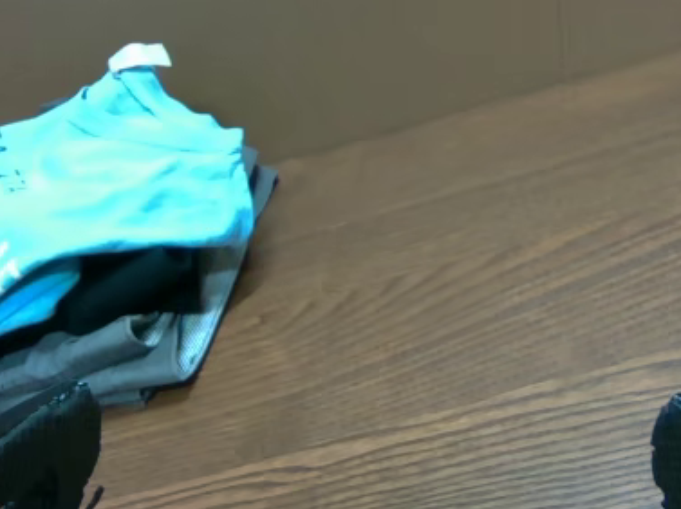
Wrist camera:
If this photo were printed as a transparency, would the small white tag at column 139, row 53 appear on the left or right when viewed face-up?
Left
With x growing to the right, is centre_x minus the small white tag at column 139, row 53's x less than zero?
No
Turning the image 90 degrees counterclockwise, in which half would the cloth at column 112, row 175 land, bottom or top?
Bottom
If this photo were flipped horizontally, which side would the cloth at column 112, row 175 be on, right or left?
Right
